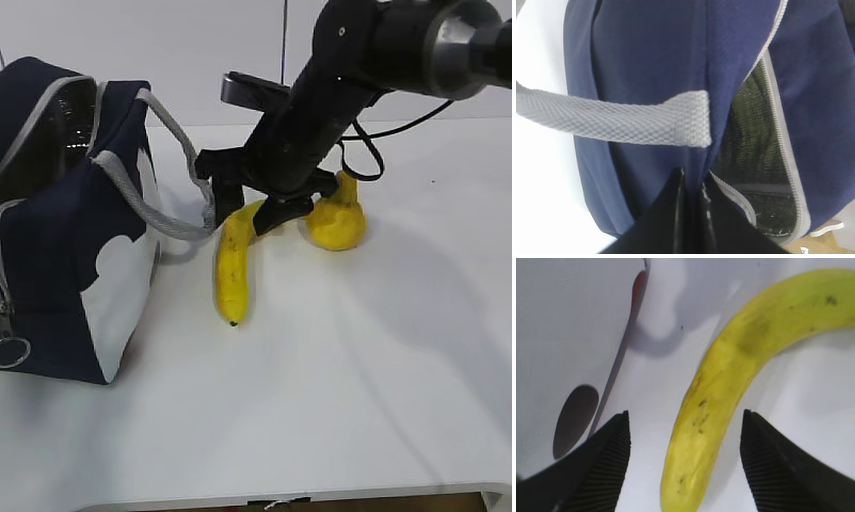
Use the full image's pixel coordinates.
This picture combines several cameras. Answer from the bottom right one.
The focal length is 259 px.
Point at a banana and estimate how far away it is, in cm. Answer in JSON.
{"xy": [728, 390], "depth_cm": 14.4}
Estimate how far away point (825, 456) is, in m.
0.163
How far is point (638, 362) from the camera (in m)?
0.208
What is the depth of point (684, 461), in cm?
15.6
